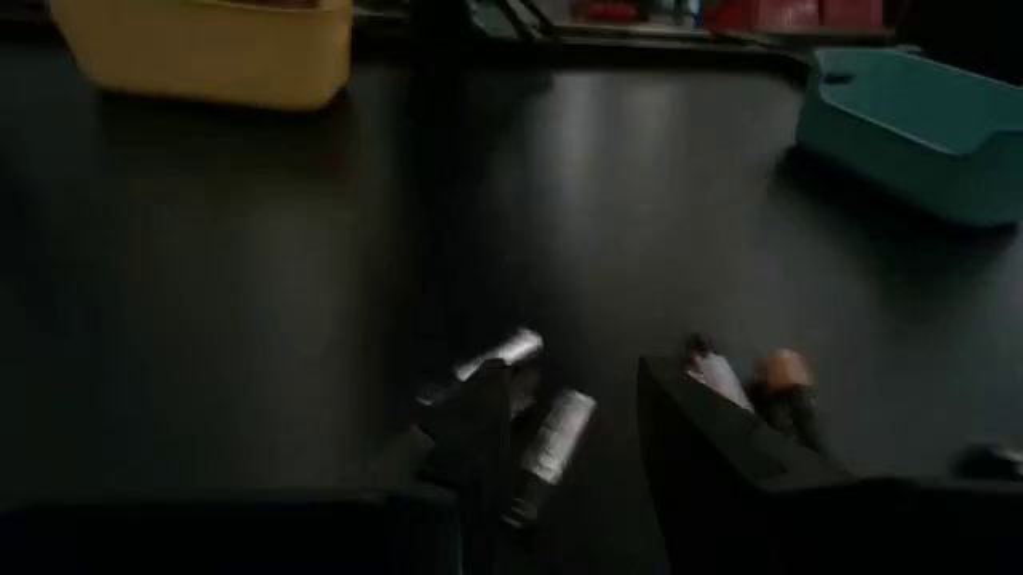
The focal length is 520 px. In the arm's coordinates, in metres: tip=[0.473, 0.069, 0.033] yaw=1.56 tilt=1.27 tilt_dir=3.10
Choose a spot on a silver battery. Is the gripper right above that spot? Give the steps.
Silver battery: pixel (550, 438)
Spot straight below the gripper: (541, 495)
Gap right in the picture ≈ 0.003 m
Gap up in the picture ≈ 0.016 m
Picture right, in the arm's axes = (cos(yaw), sin(yaw)) = (cos(1.56), sin(1.56)) = (0.011, 1.000)
Picture up, in the arm's axes = (-sin(yaw), cos(yaw)) = (-1.000, 0.011)
Move = gap right * picture right + gap up * picture up = 0.003 * (0.011, 1.000) + 0.016 * (-1.000, 0.011) = (-0.016, 0.003) m
New position = tip + move = (0.473, 0.069) + (-0.016, 0.003) = (0.457, 0.072) m
Length of the move = sqrt((-0.016)^2 + 0.003^2) = 0.016 m
Lined up (within 0.02 m)? 0.016 < 0.02, so yes
